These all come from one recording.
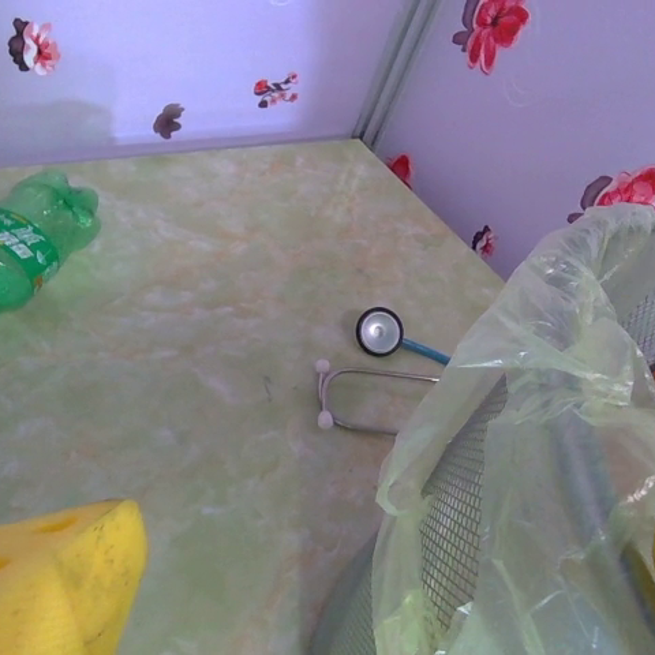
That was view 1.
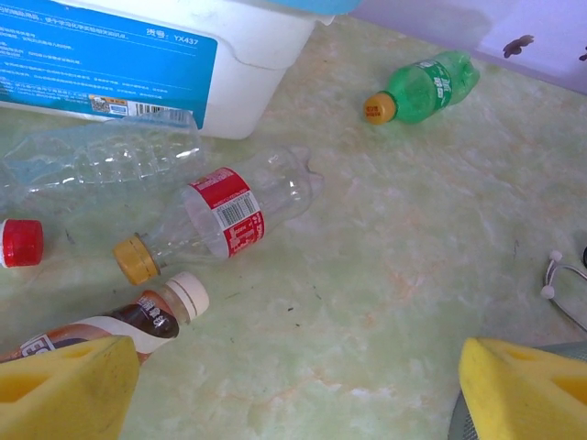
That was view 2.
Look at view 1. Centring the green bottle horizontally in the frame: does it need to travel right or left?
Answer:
right
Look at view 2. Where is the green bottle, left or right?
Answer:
right
